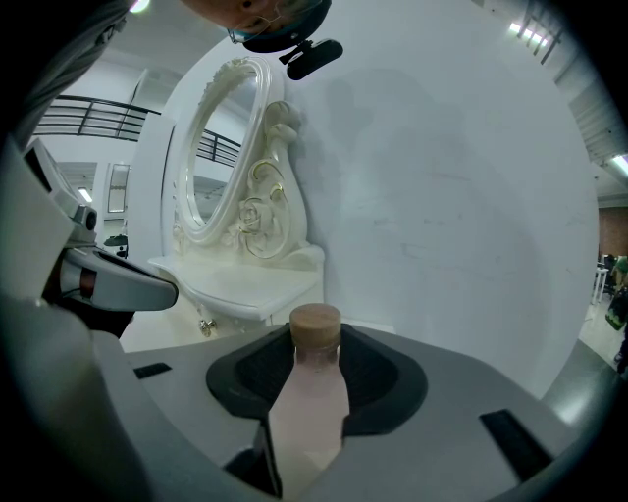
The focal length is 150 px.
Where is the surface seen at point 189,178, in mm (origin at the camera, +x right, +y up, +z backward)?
(-504, 290, -453)

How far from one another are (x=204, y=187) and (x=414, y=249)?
13.862 feet

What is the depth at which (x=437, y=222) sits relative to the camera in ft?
0.559

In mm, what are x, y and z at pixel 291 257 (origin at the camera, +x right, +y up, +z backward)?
(-38, -10, -231)

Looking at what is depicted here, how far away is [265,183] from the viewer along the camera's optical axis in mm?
248

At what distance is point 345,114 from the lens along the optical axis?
205mm

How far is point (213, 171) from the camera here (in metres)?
2.703

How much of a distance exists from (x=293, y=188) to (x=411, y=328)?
29.4cm

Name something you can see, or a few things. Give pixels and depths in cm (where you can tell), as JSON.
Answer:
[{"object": "small container", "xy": [312, 396]}, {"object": "round wooden cap", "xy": [315, 324], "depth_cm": 8.4}, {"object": "white wall", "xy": [441, 177], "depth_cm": 16.0}]

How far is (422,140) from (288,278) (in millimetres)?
284

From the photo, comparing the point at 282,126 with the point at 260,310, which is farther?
the point at 282,126

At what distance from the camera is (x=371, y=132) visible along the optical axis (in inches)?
7.62

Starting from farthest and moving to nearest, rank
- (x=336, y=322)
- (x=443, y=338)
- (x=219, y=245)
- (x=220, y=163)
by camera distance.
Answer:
1. (x=220, y=163)
2. (x=219, y=245)
3. (x=443, y=338)
4. (x=336, y=322)

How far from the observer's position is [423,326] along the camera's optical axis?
18.3 cm

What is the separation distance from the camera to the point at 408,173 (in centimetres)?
18.0

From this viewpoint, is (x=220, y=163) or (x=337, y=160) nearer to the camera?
(x=337, y=160)

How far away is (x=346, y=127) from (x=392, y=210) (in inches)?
6.43

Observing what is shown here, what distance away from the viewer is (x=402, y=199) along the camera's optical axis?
7.42 inches
